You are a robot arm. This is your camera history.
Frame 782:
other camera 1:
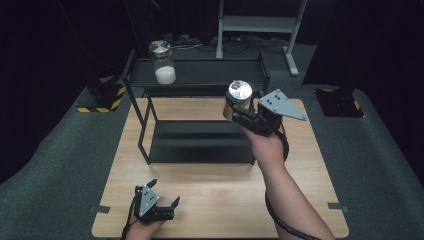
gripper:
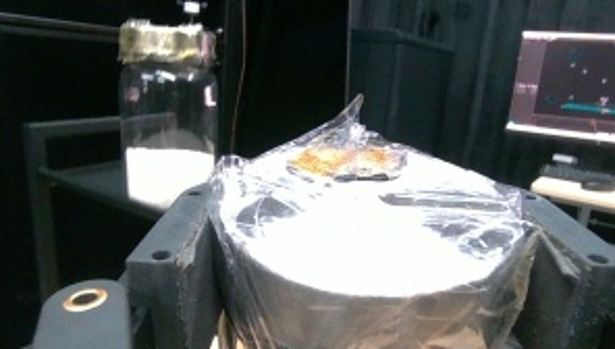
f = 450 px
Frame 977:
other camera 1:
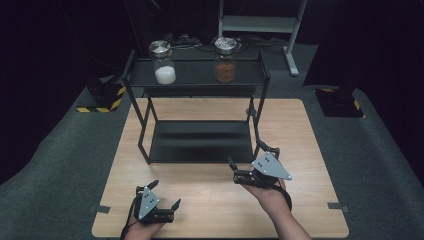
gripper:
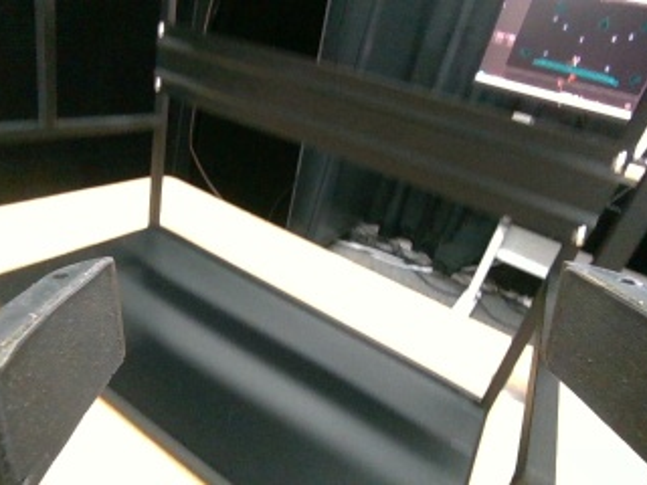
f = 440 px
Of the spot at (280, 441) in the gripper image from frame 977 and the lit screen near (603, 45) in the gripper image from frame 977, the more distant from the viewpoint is the lit screen near (603, 45) in the gripper image from frame 977.
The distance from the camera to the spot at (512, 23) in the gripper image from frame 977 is 1.68 m.
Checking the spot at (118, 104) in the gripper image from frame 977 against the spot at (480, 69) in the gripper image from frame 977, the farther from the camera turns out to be the spot at (480, 69) in the gripper image from frame 977.
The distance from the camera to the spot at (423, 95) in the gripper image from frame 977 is 0.29 m.
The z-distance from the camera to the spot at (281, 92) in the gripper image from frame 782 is 1.49 m.
